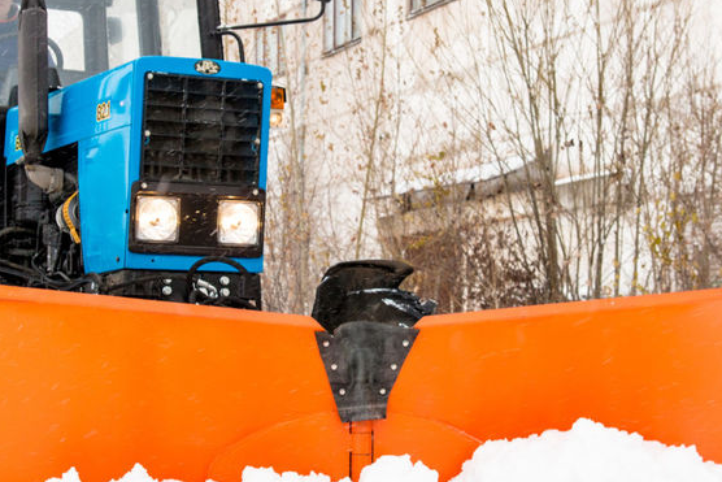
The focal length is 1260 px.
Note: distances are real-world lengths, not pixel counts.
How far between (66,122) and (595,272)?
5967 mm

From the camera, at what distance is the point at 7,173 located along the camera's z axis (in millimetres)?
4396

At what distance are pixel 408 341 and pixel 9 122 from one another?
1776 millimetres

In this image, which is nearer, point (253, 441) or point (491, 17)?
point (253, 441)

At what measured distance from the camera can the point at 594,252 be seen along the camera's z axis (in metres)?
9.19

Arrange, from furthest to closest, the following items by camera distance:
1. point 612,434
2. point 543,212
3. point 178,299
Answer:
point 543,212 → point 178,299 → point 612,434

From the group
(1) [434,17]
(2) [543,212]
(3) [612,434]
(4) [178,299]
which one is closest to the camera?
(3) [612,434]

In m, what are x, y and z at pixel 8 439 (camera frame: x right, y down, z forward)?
(-0.87, 0.49, 3.10)

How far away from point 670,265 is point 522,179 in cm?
126

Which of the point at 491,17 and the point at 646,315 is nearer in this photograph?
the point at 646,315

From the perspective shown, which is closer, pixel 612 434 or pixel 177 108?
pixel 612 434

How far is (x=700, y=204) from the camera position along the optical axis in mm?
9652

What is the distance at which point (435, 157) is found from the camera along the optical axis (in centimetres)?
930

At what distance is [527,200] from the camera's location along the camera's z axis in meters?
9.26

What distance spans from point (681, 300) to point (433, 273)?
6041mm

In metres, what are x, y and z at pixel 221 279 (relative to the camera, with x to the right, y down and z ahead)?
(-0.44, 0.12, 3.98)

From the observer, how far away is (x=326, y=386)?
336cm

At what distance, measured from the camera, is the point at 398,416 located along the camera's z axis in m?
3.41

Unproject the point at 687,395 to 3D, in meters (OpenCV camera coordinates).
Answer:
(0.90, 0.42, 3.50)

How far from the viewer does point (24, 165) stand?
161 inches

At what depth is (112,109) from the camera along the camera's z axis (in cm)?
392

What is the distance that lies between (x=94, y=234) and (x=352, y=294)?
861mm

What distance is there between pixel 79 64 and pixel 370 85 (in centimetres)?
870
